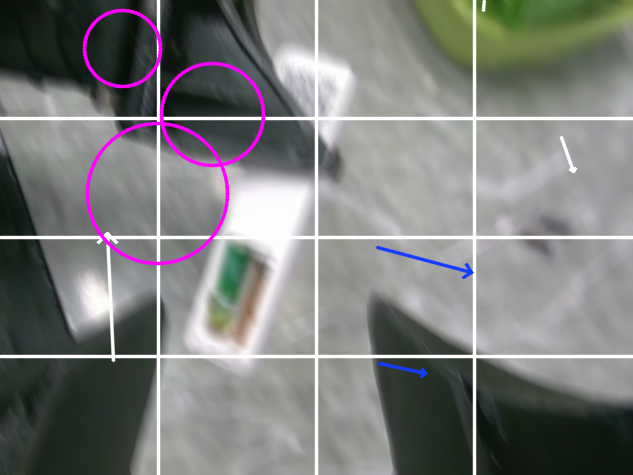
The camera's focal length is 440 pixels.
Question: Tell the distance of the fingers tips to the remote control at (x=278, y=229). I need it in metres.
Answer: 0.060

